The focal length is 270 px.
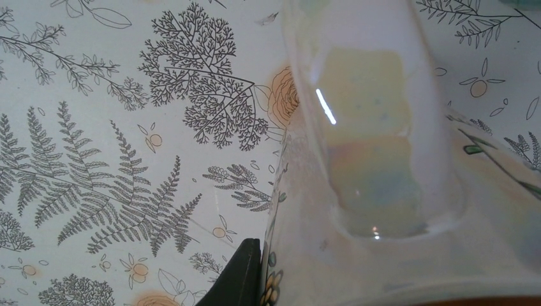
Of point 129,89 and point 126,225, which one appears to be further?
point 126,225

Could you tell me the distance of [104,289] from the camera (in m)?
0.20

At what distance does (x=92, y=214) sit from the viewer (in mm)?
182

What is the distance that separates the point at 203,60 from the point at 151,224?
113mm

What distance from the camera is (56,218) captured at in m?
0.18

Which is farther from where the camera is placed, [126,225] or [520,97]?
[126,225]

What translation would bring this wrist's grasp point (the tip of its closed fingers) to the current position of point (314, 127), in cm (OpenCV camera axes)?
(2.1, -4.9, 5.4)

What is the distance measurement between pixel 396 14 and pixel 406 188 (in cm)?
9.1

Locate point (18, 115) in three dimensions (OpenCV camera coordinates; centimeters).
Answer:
(-14.9, -2.4, 16.0)

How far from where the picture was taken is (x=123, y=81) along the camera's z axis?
0.502ft

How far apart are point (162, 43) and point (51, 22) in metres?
0.06

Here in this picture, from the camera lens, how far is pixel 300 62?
145 mm

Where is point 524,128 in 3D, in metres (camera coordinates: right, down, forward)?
(0.149, -0.016, 0.159)

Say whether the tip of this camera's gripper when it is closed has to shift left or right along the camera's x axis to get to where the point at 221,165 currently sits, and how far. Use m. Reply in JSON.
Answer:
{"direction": "left", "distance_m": 0.033}

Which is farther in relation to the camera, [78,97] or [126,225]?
[126,225]

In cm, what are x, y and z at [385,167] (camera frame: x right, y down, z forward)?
(6.2, 0.6, 14.8)

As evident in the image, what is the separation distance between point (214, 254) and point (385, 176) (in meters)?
0.12

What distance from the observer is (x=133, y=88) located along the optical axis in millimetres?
154

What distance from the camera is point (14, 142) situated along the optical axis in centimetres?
16.5

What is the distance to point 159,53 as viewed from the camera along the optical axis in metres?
0.15

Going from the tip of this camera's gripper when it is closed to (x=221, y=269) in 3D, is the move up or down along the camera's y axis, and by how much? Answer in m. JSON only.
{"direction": "down", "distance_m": 0.048}

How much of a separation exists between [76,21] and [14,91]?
57 millimetres

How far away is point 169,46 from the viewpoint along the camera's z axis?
0.15m

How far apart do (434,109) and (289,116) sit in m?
0.08

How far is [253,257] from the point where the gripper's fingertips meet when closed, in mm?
21
